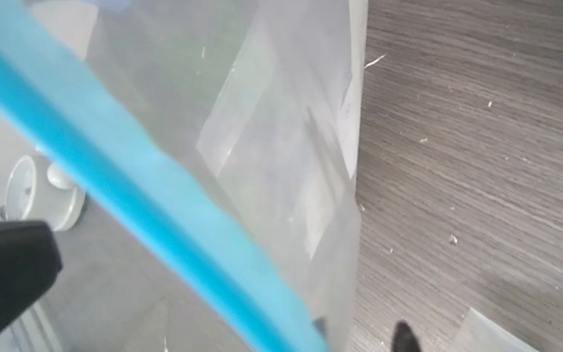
The spot at pixel column 40, row 240 is how far from the camera? 13.1cm
Could you tell me how far apart the spot at pixel column 40, row 240 and the spot at pixel column 391, row 274 really are? 17.2cm
What distance is the spot at pixel column 0, row 322 from the camera at? 12.9cm
